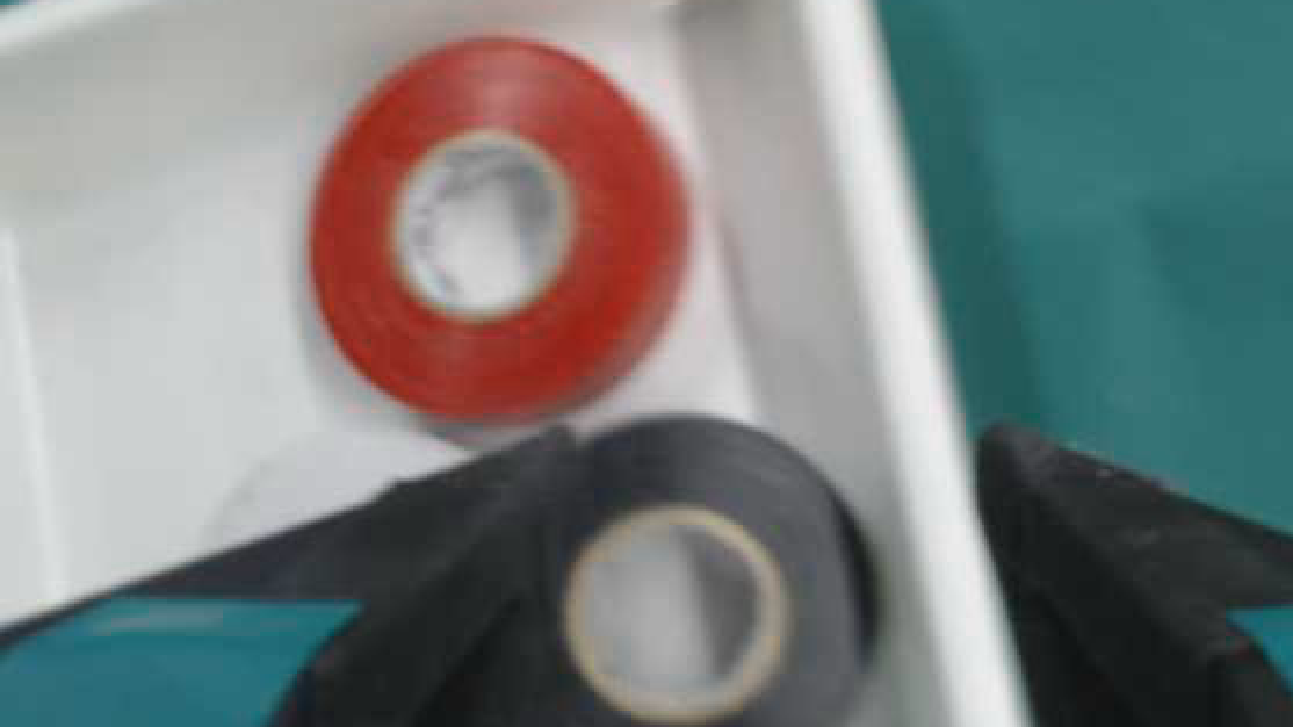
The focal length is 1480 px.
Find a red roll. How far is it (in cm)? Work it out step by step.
Location: (481, 117)
Opposite edges: (360, 370), (628, 102)
Apparent span = √((628 - 360)² + (370 - 102)²) = 379 px
Actual span ≈ 7.1 cm
Distance = focal length × actual span / apparent span = 1480 × 7.1 / 379 = 27.7 cm
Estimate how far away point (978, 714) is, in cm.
22.9
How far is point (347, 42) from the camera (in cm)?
28.9
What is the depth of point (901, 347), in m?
0.236
